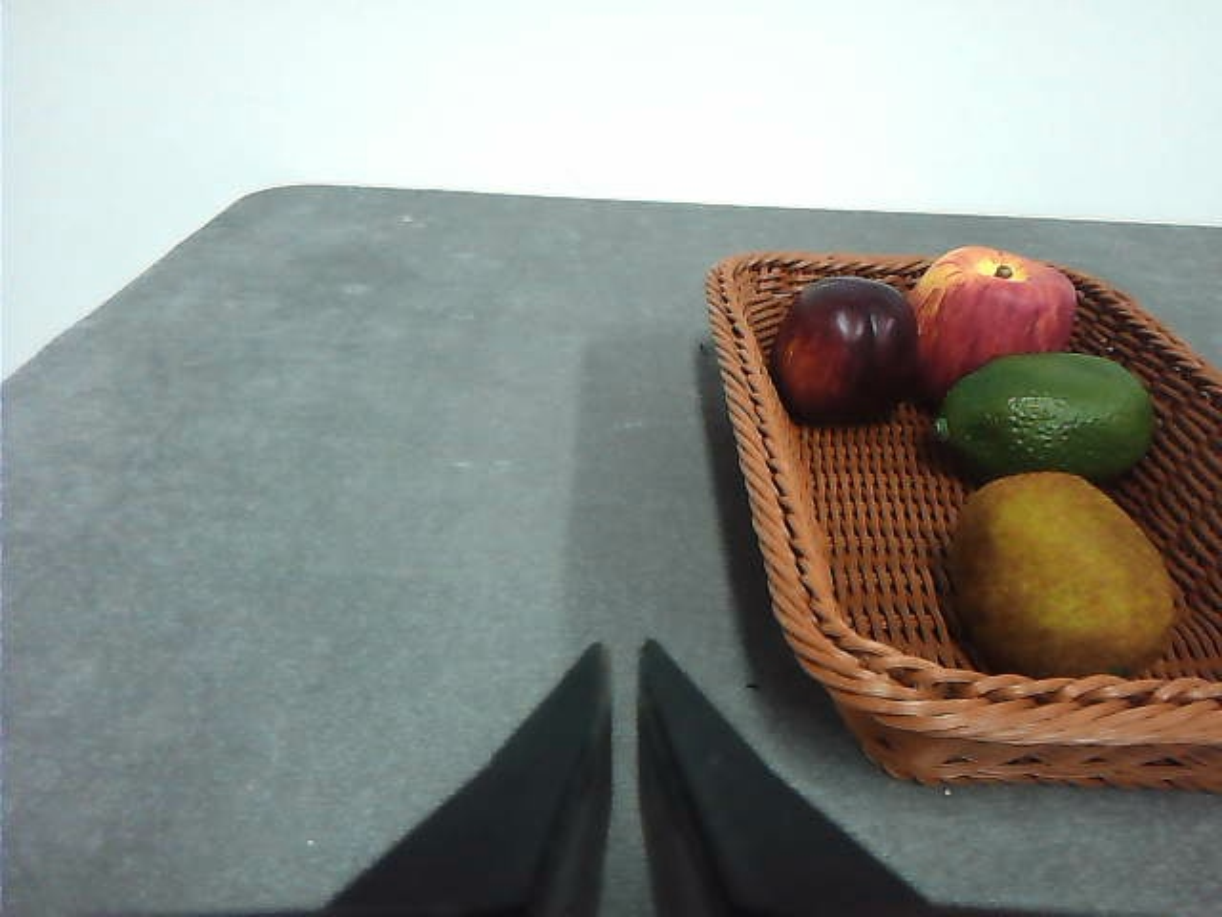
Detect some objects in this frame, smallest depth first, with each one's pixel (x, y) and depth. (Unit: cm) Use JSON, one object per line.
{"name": "yellow-brown round fruit", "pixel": [1051, 575], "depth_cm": 24.9}
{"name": "green avocado", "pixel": [1089, 417], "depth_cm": 32.6}
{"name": "brown wicker basket", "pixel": [854, 526], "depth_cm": 33.3}
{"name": "red apple", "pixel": [844, 348], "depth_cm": 36.5}
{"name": "red apple", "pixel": [974, 306], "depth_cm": 36.8}

